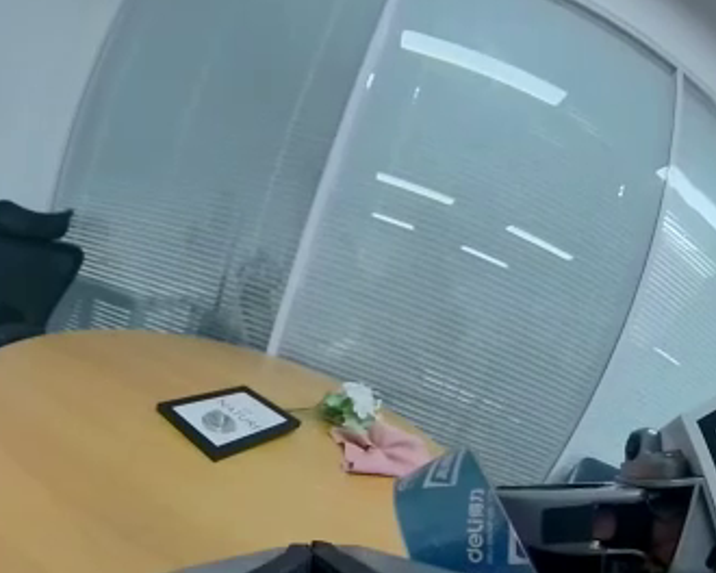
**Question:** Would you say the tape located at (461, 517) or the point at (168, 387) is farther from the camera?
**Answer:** the point at (168, 387)

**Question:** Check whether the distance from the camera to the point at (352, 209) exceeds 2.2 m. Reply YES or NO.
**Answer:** NO

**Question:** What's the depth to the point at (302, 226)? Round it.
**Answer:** 104 cm

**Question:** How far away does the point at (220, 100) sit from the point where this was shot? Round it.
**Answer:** 106 cm

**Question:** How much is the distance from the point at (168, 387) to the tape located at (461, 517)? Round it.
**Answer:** 57 cm

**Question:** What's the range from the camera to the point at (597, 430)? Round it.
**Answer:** 99 cm

